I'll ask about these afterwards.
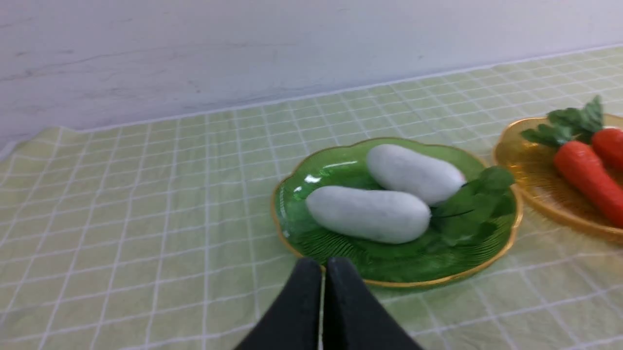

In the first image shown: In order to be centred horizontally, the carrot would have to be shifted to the left.
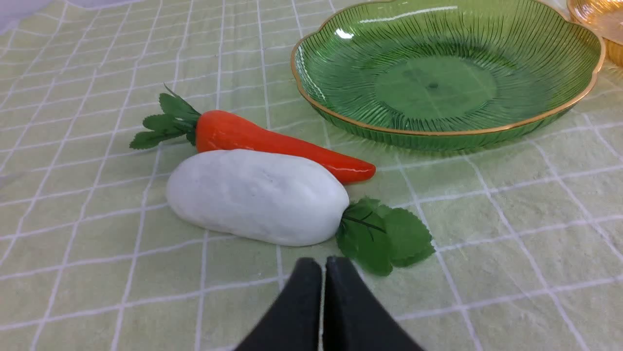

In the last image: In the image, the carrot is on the left.
